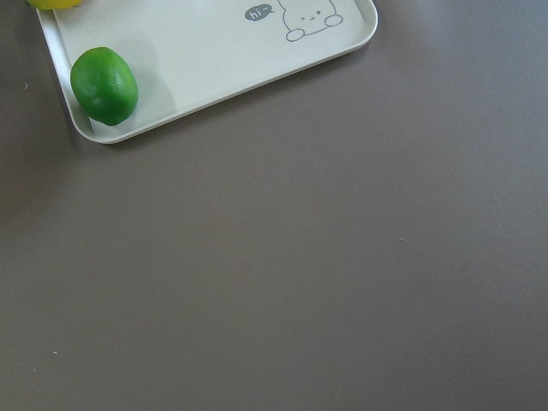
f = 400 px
1. What's the depth of the surface at (74,20) in this frame? Reply in plain English.
Depth: 15.7 inches.
2. Range to the surface at (75,288)? Reply in plain English.
13.8 inches, roughly.
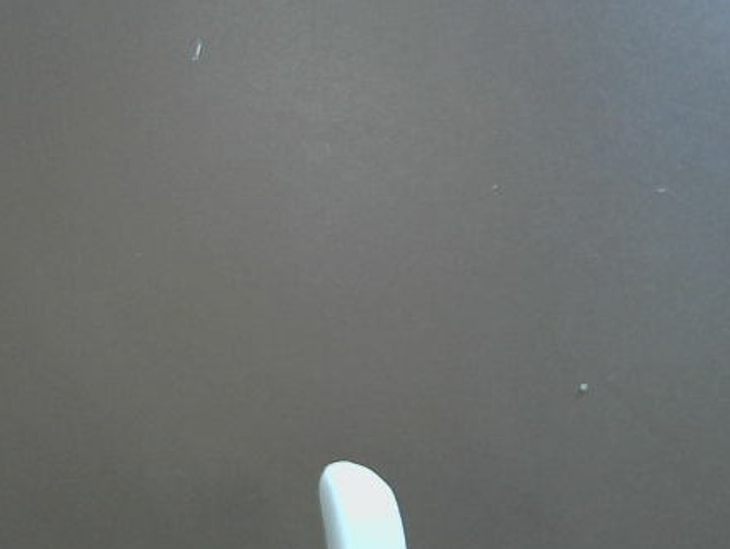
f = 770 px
3. What's the depth of the surface at (142,494) in this frame? Reply in plain English.
Depth: 10.5 inches.
4. Range to the surface at (565,135)? Reply in plain English.
11.4 inches, roughly.
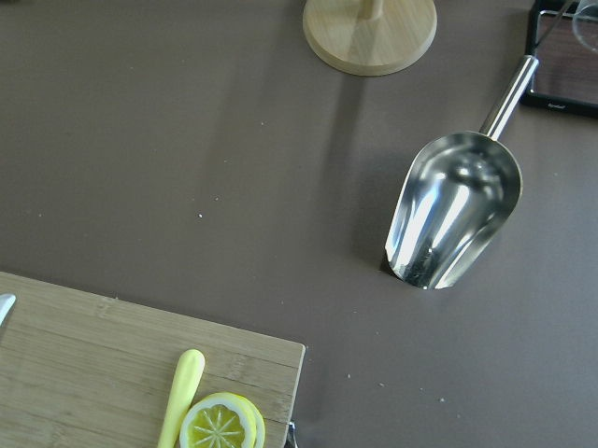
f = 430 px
5. What's the depth of the surface at (559,417) in this frame? Reply in plain English.
Depth: 14.3 inches.
6. Range to the surface at (509,160)? Reply in plain English.
15.2 inches, roughly.
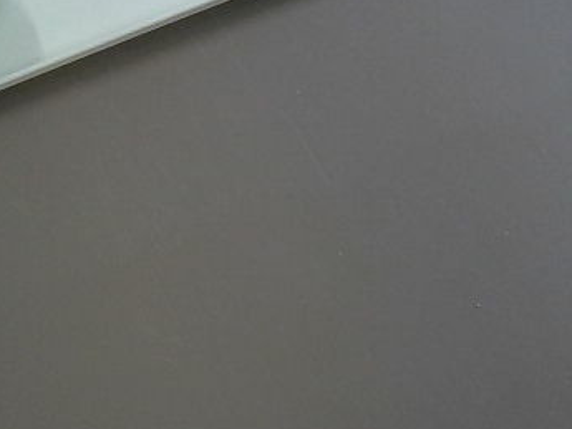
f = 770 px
7. What's the depth of the surface at (32,126) in this frame? Reply in plain English.
Depth: 14.5 inches.
8. Range to the surface at (106,212)? Reply in plain English.
14.1 inches, roughly.
